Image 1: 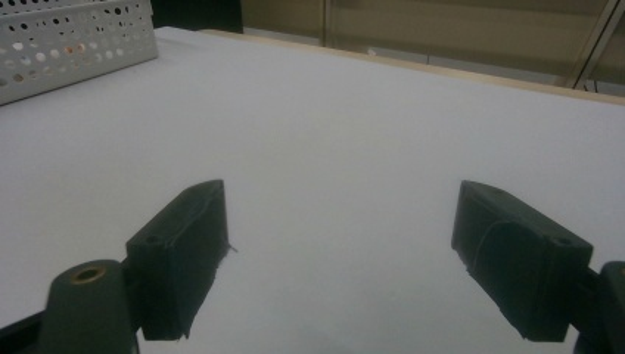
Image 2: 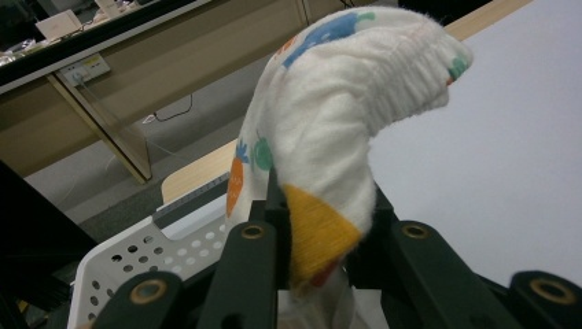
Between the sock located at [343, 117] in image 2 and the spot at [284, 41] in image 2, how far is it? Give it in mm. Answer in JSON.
{"result_mm": 1964}
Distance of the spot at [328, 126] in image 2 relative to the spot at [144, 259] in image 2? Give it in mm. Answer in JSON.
{"result_mm": 260}
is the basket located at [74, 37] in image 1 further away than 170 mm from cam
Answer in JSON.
{"result": true}
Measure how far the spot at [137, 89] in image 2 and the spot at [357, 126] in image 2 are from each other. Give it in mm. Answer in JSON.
{"result_mm": 1788}
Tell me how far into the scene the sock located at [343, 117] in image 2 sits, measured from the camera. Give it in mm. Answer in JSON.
{"result_mm": 75}
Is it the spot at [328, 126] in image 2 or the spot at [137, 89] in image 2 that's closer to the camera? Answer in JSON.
{"result": "spot at [328, 126] in image 2"}
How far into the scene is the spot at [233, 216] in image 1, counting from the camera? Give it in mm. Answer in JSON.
{"result_mm": 215}
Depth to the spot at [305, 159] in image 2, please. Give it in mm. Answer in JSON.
{"result_mm": 74}
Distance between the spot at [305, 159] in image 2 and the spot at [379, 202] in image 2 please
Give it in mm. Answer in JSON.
{"result_mm": 25}
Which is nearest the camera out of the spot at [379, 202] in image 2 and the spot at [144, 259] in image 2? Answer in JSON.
{"result": "spot at [379, 202] in image 2"}
